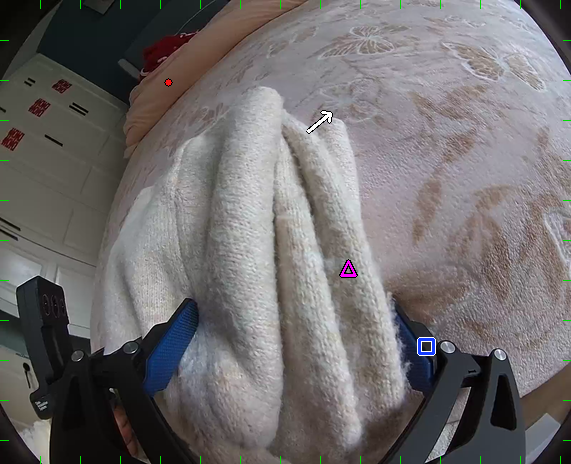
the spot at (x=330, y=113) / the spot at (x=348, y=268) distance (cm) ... 14.0
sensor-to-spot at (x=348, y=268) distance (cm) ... 9.5
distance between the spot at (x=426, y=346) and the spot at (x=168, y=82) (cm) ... 111.3
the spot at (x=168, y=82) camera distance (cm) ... 68.0
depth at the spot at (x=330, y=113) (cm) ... 16.4
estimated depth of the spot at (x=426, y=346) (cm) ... 6.6
